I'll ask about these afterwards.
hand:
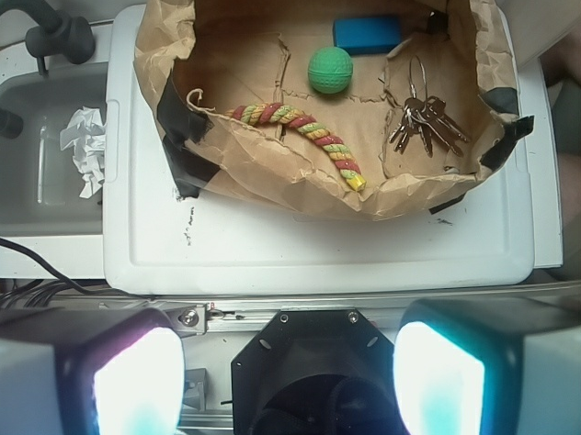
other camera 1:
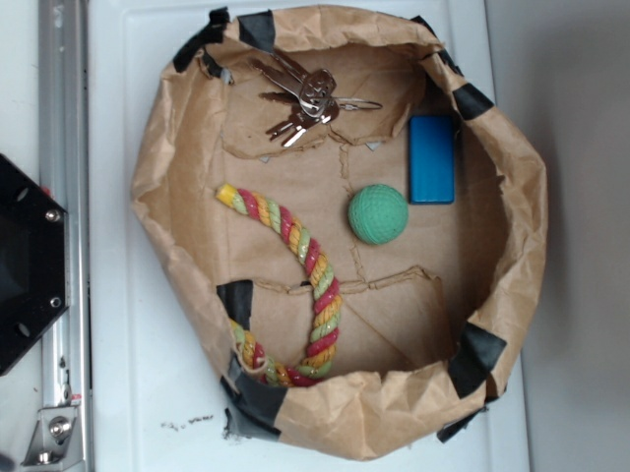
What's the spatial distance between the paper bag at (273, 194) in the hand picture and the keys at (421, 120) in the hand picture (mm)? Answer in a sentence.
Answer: Taking depth into account, the paper bag at (273, 194) in the hand picture and the keys at (421, 120) in the hand picture are 184 millimetres apart.
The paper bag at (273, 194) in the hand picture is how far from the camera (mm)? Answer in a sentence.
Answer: The paper bag at (273, 194) in the hand picture is at a depth of 186 millimetres.
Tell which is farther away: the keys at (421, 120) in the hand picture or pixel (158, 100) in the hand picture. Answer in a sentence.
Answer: Of the keys at (421, 120) in the hand picture and pixel (158, 100) in the hand picture, the more remote from the camera is the keys at (421, 120) in the hand picture.
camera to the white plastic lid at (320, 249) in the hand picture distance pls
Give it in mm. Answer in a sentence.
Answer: The estimated depth of the white plastic lid at (320, 249) in the hand picture from the camera is 286 millimetres.
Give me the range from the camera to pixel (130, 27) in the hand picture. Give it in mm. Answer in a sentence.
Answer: From where the picture was taken, pixel (130, 27) in the hand picture is about 299 millimetres away.
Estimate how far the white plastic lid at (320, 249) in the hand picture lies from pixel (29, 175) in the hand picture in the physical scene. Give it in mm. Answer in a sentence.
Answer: The distance of pixel (29, 175) in the hand picture from the white plastic lid at (320, 249) in the hand picture is about 352 millimetres.
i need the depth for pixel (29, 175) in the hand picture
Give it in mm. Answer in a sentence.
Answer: The depth of pixel (29, 175) in the hand picture is 330 millimetres.
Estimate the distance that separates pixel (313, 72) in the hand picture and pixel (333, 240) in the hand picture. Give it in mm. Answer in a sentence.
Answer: From pixel (313, 72) in the hand picture to pixel (333, 240) in the hand picture it is 153 millimetres.
